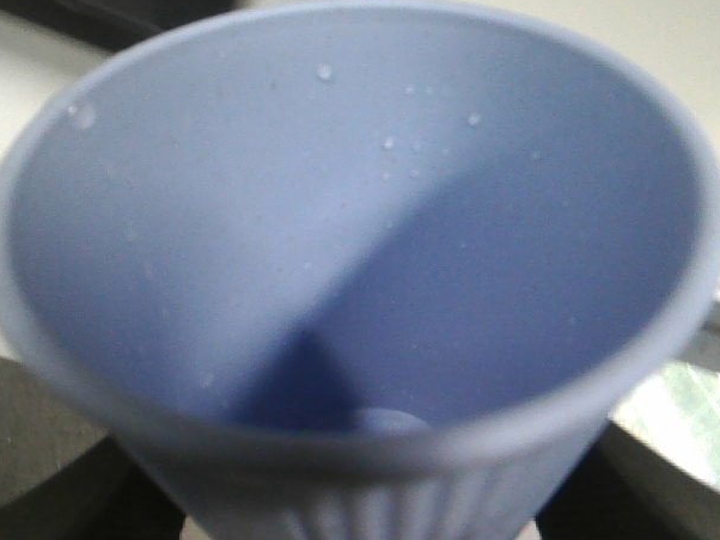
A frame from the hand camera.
the spot at pixel [98, 103] z-depth ... 8.6 cm
distance camera to the spot at pixel [543, 373] ... 10.7 cm
the spot at pixel [48, 214] depth ... 7.7 cm
the spot at pixel [214, 312] distance to camera ... 11.5 cm
the spot at pixel [383, 79] observed depth ... 10.1 cm
direct distance the spot at pixel [383, 79]–the spot at pixel [214, 312] ... 5.5 cm
